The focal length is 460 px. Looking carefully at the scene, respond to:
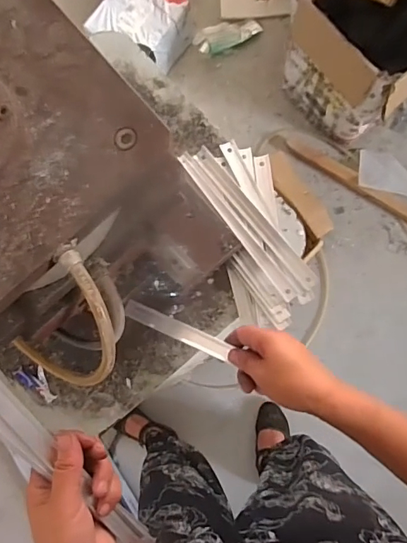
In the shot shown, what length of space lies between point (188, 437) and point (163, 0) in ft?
4.29

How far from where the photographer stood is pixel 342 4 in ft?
4.80

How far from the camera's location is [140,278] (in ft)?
1.71

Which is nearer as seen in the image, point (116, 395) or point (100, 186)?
point (100, 186)

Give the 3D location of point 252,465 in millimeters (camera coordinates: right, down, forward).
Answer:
(144, 574, 1301)

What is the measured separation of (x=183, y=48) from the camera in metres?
1.64

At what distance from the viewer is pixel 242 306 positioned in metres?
0.57

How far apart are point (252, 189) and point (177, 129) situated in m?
0.13

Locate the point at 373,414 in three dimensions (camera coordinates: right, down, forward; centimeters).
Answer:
(14.8, 12.6, 39.6)

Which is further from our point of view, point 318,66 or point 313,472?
point 318,66

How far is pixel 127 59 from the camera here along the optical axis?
2.106ft

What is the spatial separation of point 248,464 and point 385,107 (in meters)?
1.02

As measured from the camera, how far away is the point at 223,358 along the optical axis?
19.67 inches

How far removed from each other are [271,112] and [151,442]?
1102mm

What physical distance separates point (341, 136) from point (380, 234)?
0.33m

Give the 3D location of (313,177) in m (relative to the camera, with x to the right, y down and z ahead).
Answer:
(0.340, -0.282, 1.494)

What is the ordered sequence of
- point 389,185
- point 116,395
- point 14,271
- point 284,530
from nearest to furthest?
point 14,271 → point 284,530 → point 116,395 → point 389,185

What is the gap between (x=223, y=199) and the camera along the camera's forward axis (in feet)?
1.95

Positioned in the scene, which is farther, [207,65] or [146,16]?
[207,65]

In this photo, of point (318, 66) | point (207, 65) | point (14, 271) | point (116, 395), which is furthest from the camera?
point (207, 65)

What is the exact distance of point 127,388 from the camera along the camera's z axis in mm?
569

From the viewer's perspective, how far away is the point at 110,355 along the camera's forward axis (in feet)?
1.14

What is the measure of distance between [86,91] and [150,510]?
643 mm
